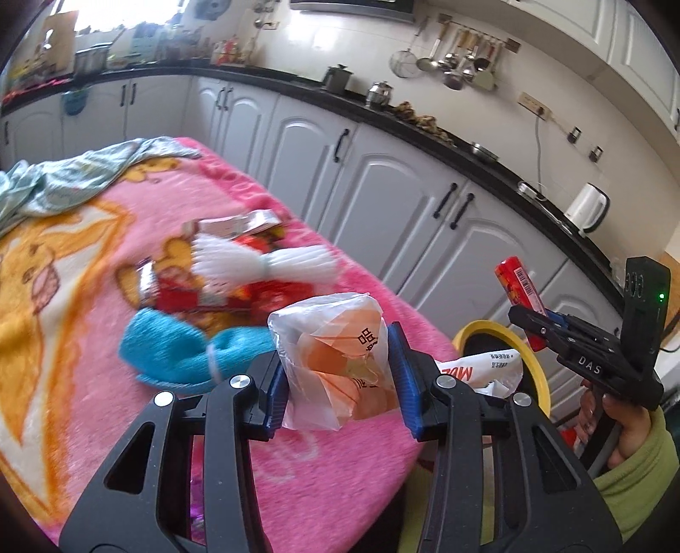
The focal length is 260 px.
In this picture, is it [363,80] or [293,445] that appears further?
[363,80]

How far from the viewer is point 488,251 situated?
710 millimetres

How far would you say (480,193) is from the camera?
2.155ft

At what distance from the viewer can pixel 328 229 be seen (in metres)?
1.015

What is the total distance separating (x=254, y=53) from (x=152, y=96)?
859 mm

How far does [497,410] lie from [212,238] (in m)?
0.240

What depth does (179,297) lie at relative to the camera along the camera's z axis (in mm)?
191

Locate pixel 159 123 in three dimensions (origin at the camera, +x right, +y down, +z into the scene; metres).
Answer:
(-1.095, -0.892, 1.120)

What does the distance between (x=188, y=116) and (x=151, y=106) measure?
278 mm

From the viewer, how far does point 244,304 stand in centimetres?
23.7

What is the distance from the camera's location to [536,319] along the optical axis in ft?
0.565

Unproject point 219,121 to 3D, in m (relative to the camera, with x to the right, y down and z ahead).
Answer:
(-0.631, -0.784, 1.111)

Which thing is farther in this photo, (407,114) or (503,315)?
(407,114)

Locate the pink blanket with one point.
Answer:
(95,424)

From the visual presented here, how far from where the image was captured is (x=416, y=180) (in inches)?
29.53

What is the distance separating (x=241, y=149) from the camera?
3.606ft

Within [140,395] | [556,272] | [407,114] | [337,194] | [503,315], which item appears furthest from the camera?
[407,114]

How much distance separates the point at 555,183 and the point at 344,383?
1.354 meters
